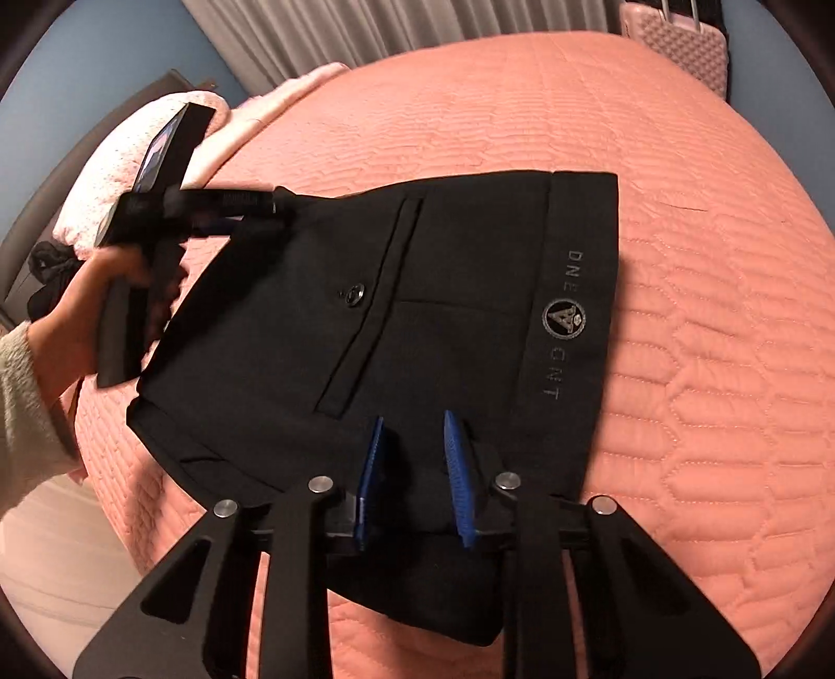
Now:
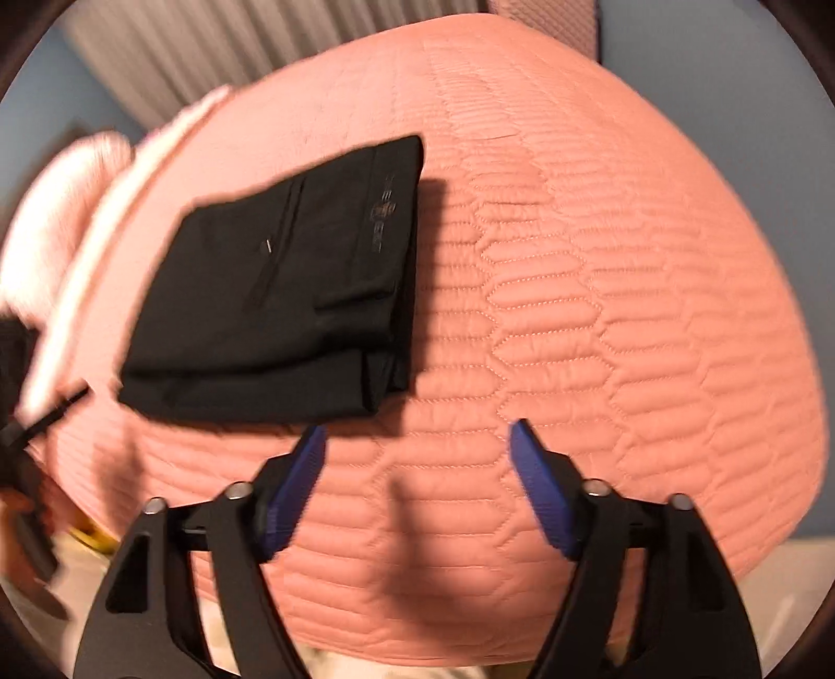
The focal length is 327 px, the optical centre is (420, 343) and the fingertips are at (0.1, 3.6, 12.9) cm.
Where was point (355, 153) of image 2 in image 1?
[514, 177]
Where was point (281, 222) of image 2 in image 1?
[383, 260]
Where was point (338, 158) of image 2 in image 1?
[484, 175]
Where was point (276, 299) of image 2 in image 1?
[371, 405]
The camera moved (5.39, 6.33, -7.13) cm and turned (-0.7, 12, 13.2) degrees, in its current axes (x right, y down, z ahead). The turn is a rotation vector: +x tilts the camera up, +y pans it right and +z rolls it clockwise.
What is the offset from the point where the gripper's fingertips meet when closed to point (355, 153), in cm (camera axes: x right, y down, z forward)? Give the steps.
Same point in image 1: (514, 177)
Lens distortion: too large to triangulate
Depth ≈ 22.9 cm
Right of the camera ≈ -5.3 cm
Down from the camera ≈ -15.4 cm
Offset = (right, down, depth) − fingertips = (-5.3, -15.4, 22.9) − (0.1, 3.6, 12.9) = (-5.4, -19.0, 10.0) cm
Would the fingertips close on that exact spot? no
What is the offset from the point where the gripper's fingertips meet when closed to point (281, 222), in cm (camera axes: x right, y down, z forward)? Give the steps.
Same point in image 1: (383, 260)
Lens distortion: too large to triangulate
Depth ≈ 23.8 cm
Right of the camera ≈ -11.4 cm
Down from the camera ≈ -10.0 cm
Offset = (right, down, depth) − fingertips = (-11.4, -10.0, 23.8) − (0.1, 3.6, 12.9) = (-11.5, -13.6, 10.9) cm
Would the fingertips close on that exact spot? no
